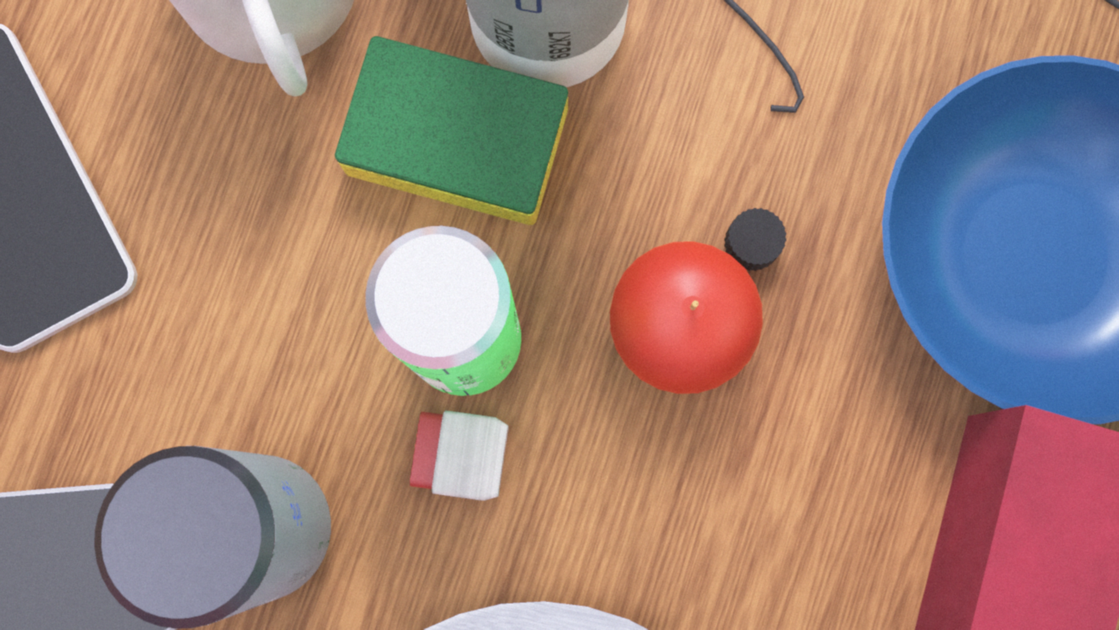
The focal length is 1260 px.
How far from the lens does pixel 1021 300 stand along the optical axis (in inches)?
23.07

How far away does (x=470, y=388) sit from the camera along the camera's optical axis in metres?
0.549

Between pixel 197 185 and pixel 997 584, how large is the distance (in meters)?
0.398

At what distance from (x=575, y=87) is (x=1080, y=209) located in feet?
0.805

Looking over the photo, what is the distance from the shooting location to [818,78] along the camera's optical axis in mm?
605

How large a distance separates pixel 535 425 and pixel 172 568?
0.612 ft

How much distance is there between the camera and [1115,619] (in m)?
0.498

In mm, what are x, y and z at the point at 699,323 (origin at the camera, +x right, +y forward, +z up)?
(59, 526, -4)

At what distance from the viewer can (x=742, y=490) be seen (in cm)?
57.8

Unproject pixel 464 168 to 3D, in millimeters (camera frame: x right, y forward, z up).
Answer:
(-43, 568, 66)

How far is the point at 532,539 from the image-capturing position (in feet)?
1.886

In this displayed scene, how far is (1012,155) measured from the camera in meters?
0.593

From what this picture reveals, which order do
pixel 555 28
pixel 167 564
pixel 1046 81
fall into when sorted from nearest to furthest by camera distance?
pixel 167 564 → pixel 555 28 → pixel 1046 81

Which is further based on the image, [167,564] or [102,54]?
[102,54]

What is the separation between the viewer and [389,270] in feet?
1.497

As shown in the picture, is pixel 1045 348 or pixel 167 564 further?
pixel 1045 348

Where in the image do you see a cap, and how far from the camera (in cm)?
[755,238], 57.7 cm

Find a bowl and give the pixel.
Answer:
(1016, 235)
